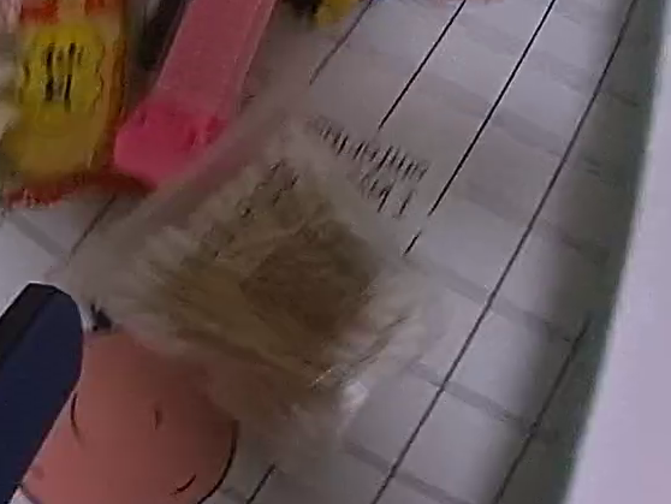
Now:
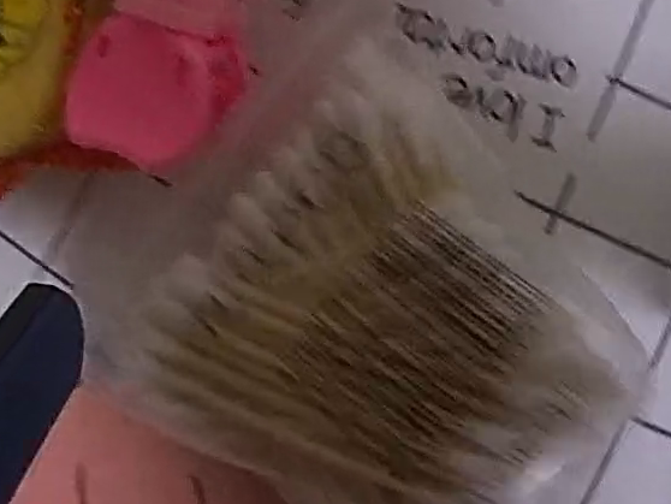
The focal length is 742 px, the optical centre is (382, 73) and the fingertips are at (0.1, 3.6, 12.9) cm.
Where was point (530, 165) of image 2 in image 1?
[392, 222]
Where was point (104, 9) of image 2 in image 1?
[140, 95]
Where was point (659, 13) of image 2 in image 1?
[488, 140]
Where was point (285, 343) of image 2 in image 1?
[231, 282]
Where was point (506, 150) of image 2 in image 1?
[378, 211]
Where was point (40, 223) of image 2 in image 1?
[74, 222]
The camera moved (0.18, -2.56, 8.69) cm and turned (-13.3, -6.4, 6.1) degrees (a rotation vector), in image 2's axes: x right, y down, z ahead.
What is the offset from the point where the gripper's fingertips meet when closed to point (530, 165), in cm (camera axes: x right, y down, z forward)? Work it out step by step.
In image 1: (392, 222)
Lens distortion: small
With the camera's turn undone = (392, 222) rotated by (13.3, 6.4, -6.1) degrees = (481, 42)
Parallax in y = 42 - 165 = -123 px
Pixels from centre = 42 - 73 = -31 px
Depth = (focal length × move down - pixels from centre × move ahead) / parallax = (742 × (-2.56) - (-31) × 8.69) / (-123) = (-1899.52 - (-269.39)) / (-123) = -1630.13 / (-123) = 13.3 cm
Right of the camera = (x - centre x) × depth / focal length = (530 - 382) × 13.3 / 742 = 2.7 cm
Down from the camera = (y - centre y) × depth / focal length = (165 - 73) × 13.3 / 742 = 1.6 cm
Offset = (right, down, depth) - fingertips = (2.7, 1.6, 13.3) - (0.1, 3.6, 12.9) = (2.6, -2.0, 0.4) cm
Between the fingers? no
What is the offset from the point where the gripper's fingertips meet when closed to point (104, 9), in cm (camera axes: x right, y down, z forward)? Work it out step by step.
In image 1: (140, 95)
Lens distortion: significant, but it mostly cancels in the depth
With the camera's turn undone = (140, 95) rotated by (13.3, 6.4, -6.1) degrees = (220, -56)
Parallax in x = 220 - 104 = 116 px
Pixels from centre = 220 - 382 = -162 px
Depth = (focal length × move right - pixels from centre × move ahead) / parallax = (742 × 0.18 - (-162) × 8.69) / 116 = (133.56 - (-1407.78)) / 116 = 1541.34 / 116 = 13.3 cm
Right of the camera ≈ -5.3 cm
Down from the camera ≈ -1.2 cm
Offset = (right, down, depth) - fingertips = (-5.3, -1.2, 13.3) - (0.1, 3.6, 12.9) = (-5.4, -4.8, 0.4) cm
Between the fingers? no
